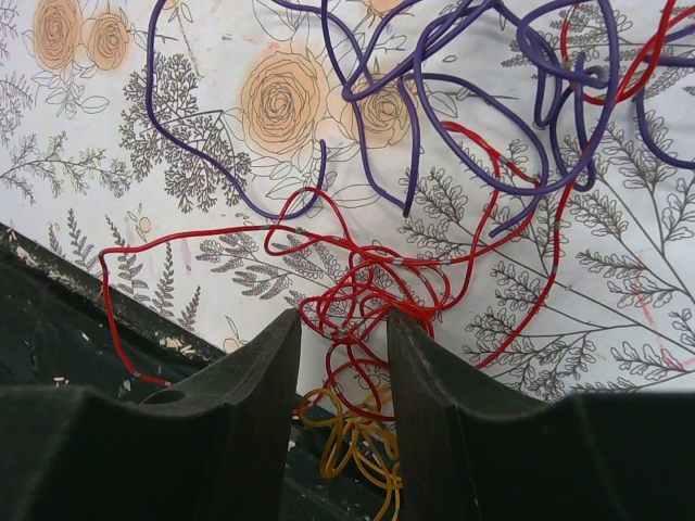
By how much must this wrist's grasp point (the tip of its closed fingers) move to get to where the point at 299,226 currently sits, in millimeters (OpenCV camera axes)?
(-18, -34, 17)

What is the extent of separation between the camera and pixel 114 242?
0.695 ft

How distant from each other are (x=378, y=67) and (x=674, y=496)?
5.78 inches

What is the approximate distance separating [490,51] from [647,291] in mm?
86

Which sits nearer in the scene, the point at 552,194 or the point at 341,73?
the point at 552,194

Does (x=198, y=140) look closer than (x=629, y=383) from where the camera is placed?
No

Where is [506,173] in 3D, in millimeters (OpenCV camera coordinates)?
(50, -29, 134)

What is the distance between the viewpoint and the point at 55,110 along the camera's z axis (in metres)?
0.223

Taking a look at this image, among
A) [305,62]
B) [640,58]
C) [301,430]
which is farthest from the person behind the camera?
[301,430]

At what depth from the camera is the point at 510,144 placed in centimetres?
13.2

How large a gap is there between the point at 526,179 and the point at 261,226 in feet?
0.329

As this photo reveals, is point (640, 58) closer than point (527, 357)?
Yes

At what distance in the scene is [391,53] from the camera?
14.6cm

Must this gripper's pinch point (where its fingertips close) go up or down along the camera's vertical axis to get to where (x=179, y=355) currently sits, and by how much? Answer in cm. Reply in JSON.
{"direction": "down", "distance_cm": 2.5}

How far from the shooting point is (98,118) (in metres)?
0.210

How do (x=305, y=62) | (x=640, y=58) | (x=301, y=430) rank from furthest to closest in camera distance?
(x=301, y=430) → (x=305, y=62) → (x=640, y=58)

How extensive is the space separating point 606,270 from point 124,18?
22.7 cm

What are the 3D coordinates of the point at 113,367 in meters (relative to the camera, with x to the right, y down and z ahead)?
(-0.126, 0.055, 0.227)

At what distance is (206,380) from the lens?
0.085m

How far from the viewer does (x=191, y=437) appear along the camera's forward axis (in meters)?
0.048

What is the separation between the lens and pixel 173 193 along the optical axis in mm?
193

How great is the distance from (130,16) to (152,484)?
21.8 cm

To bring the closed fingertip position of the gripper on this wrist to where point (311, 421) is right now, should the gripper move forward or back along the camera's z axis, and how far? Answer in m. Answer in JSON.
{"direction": "forward", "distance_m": 0.025}

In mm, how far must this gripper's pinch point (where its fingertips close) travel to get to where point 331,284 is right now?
18

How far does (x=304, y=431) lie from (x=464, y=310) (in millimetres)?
87

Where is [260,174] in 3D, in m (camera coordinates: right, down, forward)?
(-0.035, -0.037, 0.172)

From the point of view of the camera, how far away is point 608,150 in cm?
12.2
